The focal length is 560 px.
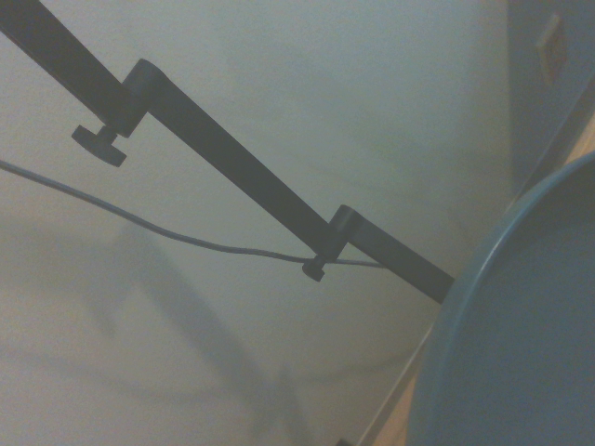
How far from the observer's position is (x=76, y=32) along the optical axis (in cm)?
45.3

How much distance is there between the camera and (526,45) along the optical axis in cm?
97.9

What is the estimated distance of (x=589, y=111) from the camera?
120.8 cm

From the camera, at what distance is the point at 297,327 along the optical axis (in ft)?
2.56

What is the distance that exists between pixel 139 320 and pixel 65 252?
0.12 m

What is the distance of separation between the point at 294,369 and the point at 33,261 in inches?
16.77

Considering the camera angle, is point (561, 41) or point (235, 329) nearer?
point (235, 329)

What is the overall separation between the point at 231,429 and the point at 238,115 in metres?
0.42

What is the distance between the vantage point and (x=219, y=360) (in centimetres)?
69.2

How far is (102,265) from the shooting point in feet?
1.75

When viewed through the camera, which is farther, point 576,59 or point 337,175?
point 576,59

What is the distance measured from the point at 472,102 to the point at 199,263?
55.0 cm

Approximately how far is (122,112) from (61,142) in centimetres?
11.3

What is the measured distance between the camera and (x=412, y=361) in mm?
1061

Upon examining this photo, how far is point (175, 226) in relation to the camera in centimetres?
57.6

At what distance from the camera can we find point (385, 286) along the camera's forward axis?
2.965 ft

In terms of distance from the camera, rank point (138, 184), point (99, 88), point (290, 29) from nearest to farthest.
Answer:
point (99, 88)
point (138, 184)
point (290, 29)

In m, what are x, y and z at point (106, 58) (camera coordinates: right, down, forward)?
(-0.160, -0.138, 0.476)

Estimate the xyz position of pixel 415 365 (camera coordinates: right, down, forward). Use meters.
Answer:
(0.221, 0.269, 1.065)

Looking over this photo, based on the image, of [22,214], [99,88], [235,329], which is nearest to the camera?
[99,88]

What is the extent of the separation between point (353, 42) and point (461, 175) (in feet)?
1.28

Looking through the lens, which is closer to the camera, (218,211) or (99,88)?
(99,88)

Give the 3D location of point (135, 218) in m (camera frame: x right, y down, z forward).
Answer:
(-0.117, -0.003, 0.409)
